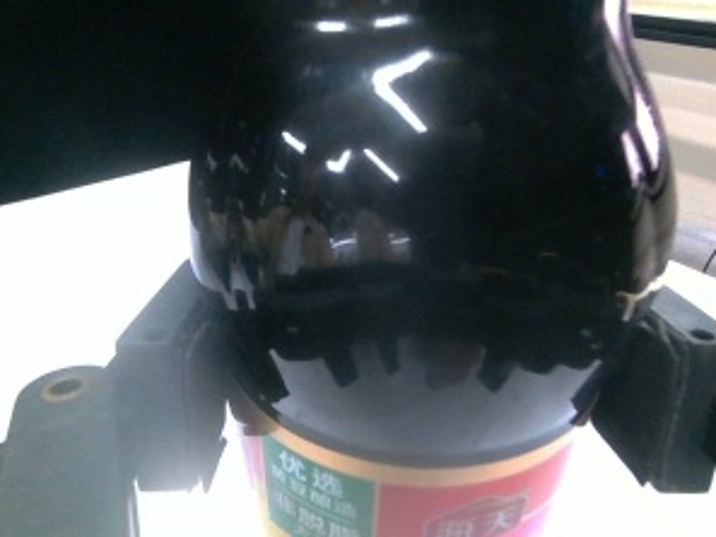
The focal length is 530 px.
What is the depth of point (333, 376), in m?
0.06
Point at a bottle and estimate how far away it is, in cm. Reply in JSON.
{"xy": [435, 208], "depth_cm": 5.3}
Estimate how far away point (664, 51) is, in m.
1.17
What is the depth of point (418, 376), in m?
0.06
